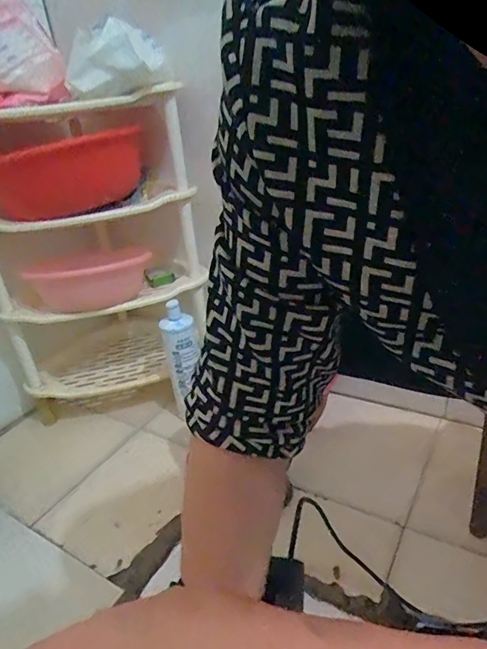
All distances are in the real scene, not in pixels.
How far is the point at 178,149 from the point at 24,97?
29.4 cm

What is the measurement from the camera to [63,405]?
1.149m

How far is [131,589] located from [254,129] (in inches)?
29.56

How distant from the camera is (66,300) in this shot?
3.192 ft

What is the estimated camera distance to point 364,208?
0.686 feet

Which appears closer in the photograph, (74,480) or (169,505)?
(169,505)

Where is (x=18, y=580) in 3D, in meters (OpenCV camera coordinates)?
(-0.373, 0.424, 0.737)

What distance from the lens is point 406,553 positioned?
0.701m

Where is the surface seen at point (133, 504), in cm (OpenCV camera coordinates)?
(-21.3, 34.8, 86.2)

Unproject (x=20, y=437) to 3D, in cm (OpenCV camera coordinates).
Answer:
(-53.4, 27.0, 106.7)

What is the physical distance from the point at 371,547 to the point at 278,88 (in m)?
0.731

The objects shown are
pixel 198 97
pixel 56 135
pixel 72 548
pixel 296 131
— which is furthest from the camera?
pixel 198 97

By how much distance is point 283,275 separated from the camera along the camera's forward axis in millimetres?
258

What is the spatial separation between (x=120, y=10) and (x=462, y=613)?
1.131 metres

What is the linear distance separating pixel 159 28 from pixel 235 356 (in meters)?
0.850

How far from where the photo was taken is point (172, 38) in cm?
89.9

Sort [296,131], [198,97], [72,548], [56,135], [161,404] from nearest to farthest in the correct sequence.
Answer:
[296,131], [72,548], [56,135], [198,97], [161,404]

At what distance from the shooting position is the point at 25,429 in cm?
108.8

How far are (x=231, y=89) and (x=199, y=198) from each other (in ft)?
2.616

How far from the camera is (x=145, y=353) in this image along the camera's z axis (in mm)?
1208

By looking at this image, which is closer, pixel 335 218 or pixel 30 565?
pixel 335 218

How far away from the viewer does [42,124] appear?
82.7 cm

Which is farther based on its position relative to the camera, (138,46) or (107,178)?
(107,178)
